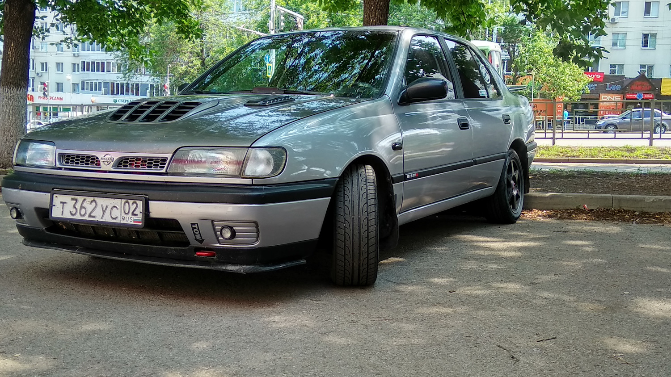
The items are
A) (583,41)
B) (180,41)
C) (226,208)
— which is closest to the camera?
(226,208)

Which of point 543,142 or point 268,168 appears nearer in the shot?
point 268,168

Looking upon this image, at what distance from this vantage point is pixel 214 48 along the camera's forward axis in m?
51.6

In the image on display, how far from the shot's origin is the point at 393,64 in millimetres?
4849

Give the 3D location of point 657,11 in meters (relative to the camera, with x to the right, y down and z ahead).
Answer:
(25.94, -14.27, 61.22)

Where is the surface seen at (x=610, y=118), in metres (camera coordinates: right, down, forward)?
(7.89, -2.02, 21.83)

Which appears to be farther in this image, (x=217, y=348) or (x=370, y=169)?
(x=370, y=169)

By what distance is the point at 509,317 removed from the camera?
366cm

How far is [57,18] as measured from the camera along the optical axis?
1403cm

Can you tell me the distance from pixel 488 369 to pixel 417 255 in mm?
2335

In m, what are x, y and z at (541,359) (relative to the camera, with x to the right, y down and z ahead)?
(0.82, 0.68, 3.04)

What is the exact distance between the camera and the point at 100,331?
3.30 metres

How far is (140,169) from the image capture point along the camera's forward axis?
3.76 metres

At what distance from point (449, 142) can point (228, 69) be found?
164 cm

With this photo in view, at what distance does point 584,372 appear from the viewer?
2.90m

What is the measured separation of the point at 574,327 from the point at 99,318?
218 cm

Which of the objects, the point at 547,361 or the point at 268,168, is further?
the point at 268,168

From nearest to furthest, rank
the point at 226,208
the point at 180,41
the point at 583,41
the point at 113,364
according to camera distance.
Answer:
1. the point at 113,364
2. the point at 226,208
3. the point at 583,41
4. the point at 180,41

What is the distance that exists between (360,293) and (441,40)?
245cm

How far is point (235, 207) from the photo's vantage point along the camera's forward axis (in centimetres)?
358

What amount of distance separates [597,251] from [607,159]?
12828mm

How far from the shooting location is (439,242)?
5.75 metres

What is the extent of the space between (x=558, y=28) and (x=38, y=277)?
941cm
